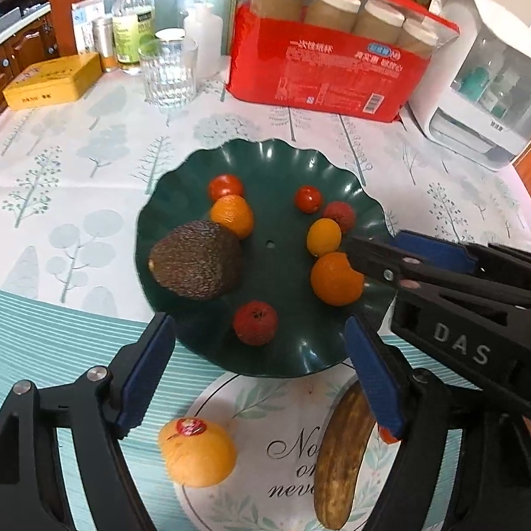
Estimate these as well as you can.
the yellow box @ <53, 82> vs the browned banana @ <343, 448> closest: The browned banana.
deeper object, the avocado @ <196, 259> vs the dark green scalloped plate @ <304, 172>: The dark green scalloped plate.
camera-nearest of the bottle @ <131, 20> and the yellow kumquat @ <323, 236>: The yellow kumquat.
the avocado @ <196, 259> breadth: 7.2 centimeters.
